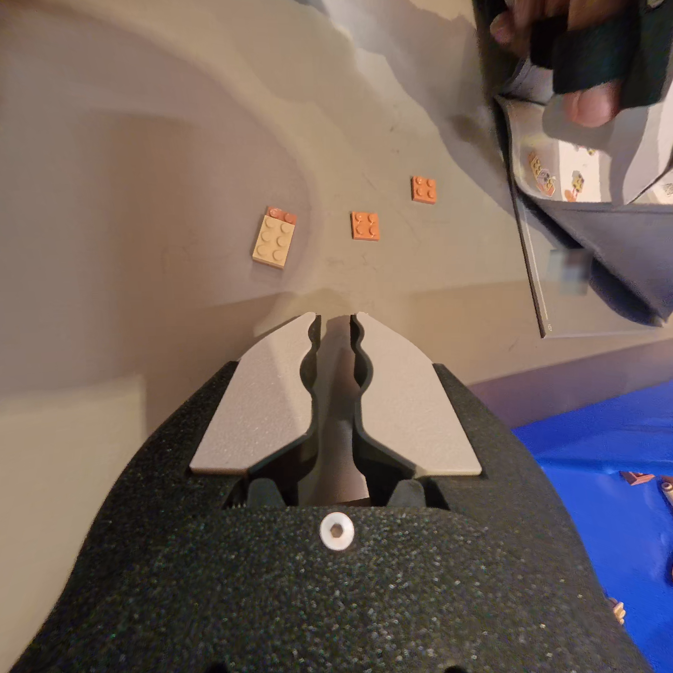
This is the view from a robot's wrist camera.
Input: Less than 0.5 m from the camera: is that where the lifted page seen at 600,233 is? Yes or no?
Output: Yes
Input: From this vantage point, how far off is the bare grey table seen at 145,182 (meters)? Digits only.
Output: 0.139
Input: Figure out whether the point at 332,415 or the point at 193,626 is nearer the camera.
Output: point at 193,626
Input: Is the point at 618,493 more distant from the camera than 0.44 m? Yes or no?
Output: No
